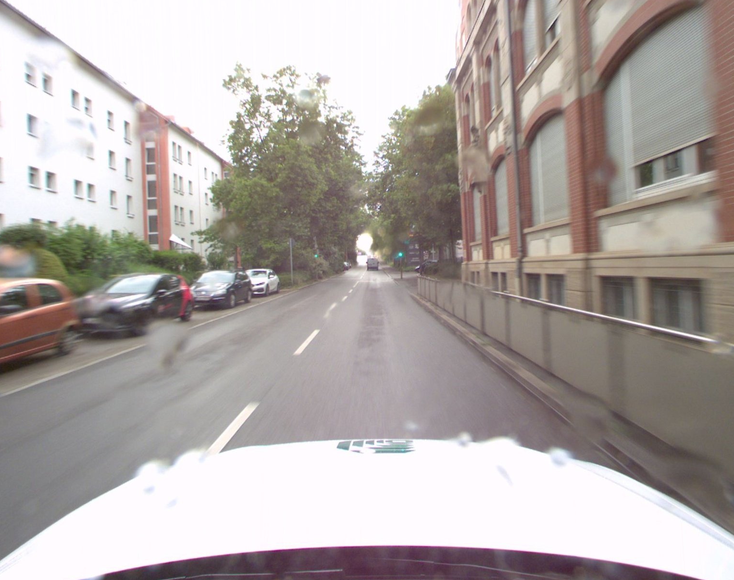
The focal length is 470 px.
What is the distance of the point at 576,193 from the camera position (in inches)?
382

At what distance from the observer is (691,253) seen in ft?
20.9

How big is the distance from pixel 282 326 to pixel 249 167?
2411 cm

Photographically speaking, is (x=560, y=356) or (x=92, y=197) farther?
(x=92, y=197)

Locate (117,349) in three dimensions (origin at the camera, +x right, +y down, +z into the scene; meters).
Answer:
(-4.86, 1.13, 9.20)

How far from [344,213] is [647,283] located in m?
58.0

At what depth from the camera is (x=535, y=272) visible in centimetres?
1274

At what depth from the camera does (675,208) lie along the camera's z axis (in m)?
6.88

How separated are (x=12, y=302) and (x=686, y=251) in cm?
1149

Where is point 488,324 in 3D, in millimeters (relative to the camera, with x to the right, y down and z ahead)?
(2294, 625, 8841)

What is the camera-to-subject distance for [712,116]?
5859 mm

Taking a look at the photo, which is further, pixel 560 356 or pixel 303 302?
pixel 303 302

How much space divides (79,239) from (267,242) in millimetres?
11474

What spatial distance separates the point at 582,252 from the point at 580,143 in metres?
2.20

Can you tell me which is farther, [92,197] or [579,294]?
[92,197]

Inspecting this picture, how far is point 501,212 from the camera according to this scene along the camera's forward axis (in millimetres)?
16858

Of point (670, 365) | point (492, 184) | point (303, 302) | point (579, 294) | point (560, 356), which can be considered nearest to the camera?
point (670, 365)

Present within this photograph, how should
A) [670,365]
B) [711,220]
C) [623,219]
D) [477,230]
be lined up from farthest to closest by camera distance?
1. [477,230]
2. [623,219]
3. [711,220]
4. [670,365]

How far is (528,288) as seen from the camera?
44.6ft

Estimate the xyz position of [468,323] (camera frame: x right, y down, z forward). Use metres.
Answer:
(2.35, 0.75, 10.80)

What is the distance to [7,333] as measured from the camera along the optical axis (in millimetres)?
7429

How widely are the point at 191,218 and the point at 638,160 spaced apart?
4068cm

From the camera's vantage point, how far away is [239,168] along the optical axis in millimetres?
33396
